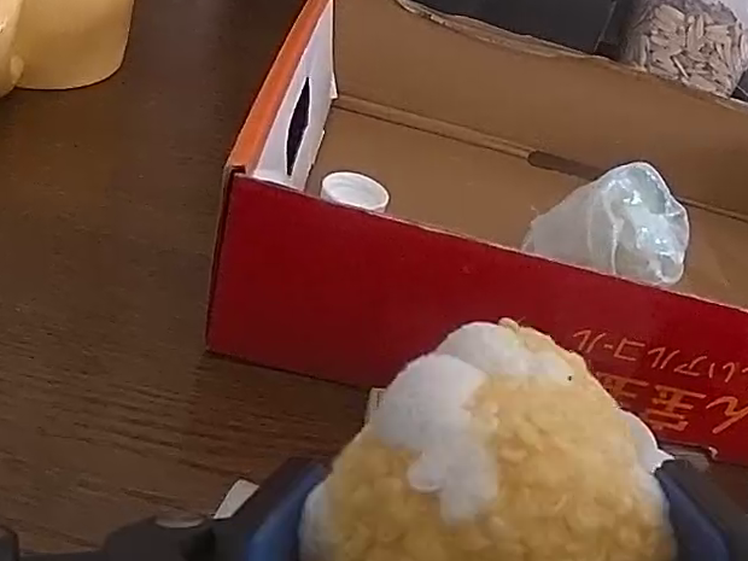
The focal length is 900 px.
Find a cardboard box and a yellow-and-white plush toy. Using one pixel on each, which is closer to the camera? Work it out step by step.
Cardboard box: pixel (701, 358), depth ≈ 29.7 cm
Yellow-and-white plush toy: pixel (486, 538), depth ≈ 11.2 cm
Comparison: 11.2 < 29.7
Closer: yellow-and-white plush toy
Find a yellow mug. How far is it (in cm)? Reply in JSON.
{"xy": [45, 10], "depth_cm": 37.6}
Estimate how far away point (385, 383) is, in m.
0.300
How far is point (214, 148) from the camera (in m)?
0.407
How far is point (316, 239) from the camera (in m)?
0.266
